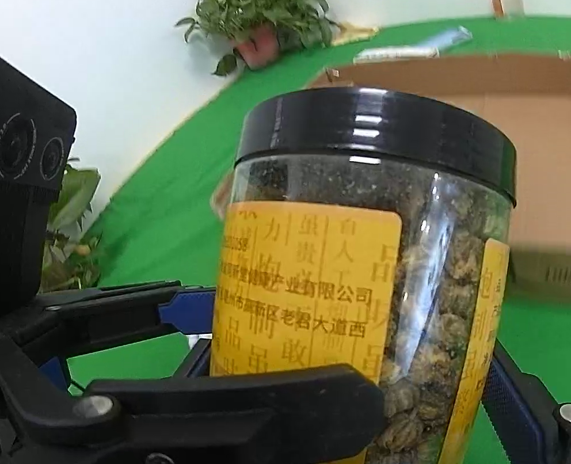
the spot at [312, 228] range from camera ... 7.7 cm.
distance from the spot at [115, 195] to the spot at [70, 186] ... 37.3 cm.
depth reading for the spot at [70, 186] ... 52.6 cm.
depth at the spot at [315, 150] ... 7.8 cm.
sensor-to-spot at [270, 243] distance ... 8.2 cm.
sensor-to-spot at [115, 195] distance ... 88.7 cm.
distance between the spot at [270, 243] and the spot at [223, 81] ... 120.0 cm.
the spot at [348, 426] depth value ... 6.5 cm.
